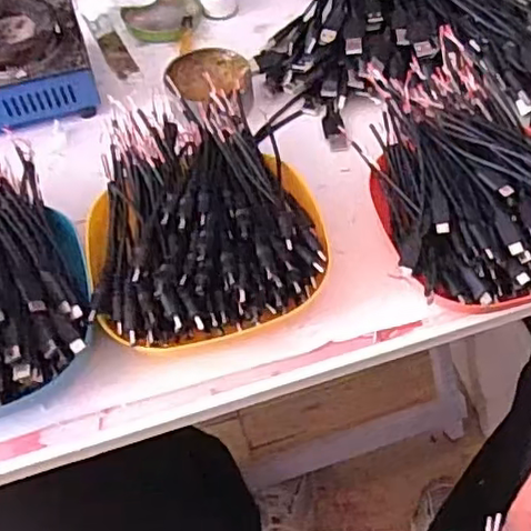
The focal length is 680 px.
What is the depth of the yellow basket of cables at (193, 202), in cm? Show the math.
Edges: (213, 87), (213, 340)
True size ≈ 15.6 cm
Apparent size = 340 − 87 = 253 px
Depth = focal length × true size ÷ apparent size = 680 × 15.6 ÷ 253 = 41.9 cm
